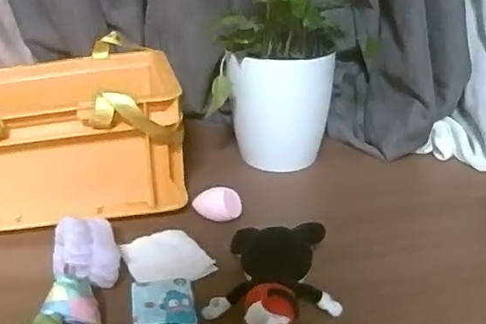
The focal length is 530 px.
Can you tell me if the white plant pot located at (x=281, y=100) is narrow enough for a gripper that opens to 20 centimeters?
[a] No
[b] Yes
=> b
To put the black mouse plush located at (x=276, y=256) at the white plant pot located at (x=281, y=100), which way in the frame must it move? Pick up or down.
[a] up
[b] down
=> a
